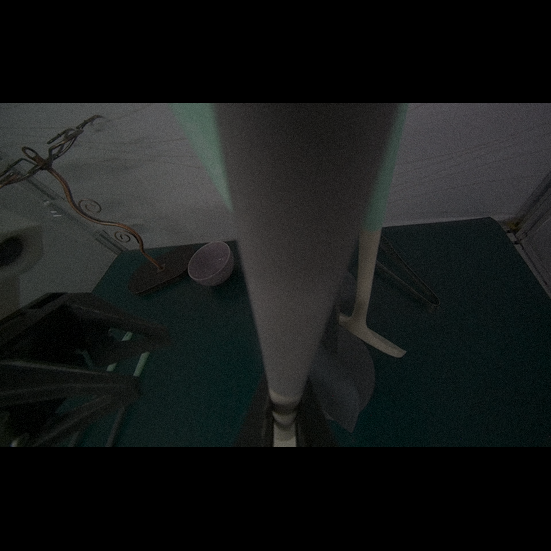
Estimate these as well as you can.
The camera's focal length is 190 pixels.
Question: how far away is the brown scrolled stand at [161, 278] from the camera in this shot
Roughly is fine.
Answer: 56 cm

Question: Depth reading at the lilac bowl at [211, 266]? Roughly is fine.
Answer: 52 cm

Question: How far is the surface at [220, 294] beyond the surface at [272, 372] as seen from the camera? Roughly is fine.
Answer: 43 cm

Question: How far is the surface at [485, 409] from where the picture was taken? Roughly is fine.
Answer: 27 cm

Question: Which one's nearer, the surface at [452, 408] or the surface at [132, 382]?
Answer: The surface at [132, 382]

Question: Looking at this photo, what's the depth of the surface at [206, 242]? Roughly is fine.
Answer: 64 cm

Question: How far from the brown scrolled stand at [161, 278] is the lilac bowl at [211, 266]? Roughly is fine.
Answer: 17 cm

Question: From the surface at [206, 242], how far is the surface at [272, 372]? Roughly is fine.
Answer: 63 cm

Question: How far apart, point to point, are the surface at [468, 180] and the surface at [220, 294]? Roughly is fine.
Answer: 58 cm

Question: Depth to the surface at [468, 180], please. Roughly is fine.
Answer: 37 cm

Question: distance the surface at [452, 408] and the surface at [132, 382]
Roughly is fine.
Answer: 39 cm

